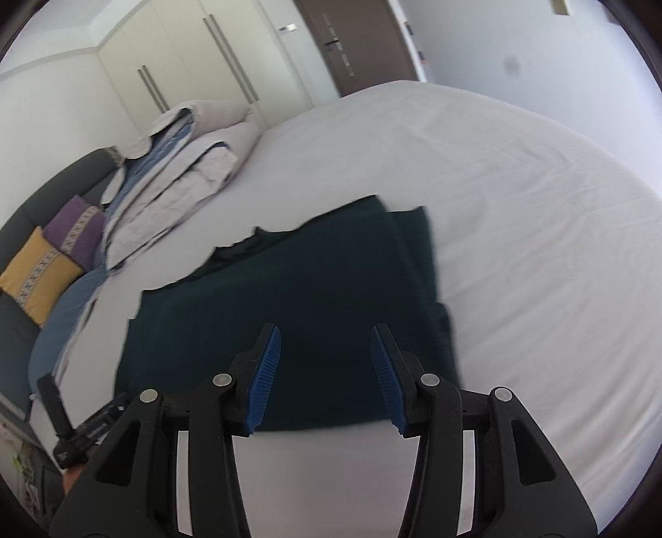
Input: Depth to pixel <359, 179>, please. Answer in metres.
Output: Roughly 0.372 metres
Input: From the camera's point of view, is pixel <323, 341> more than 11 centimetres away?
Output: Yes
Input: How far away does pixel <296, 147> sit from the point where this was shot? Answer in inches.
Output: Roughly 26.3 inches
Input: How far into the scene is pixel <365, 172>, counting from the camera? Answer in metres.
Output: Roughly 0.379 metres
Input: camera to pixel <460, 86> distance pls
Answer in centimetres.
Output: Roughly 160.8 centimetres
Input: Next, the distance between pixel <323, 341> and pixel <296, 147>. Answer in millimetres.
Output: Roughly 622 millimetres
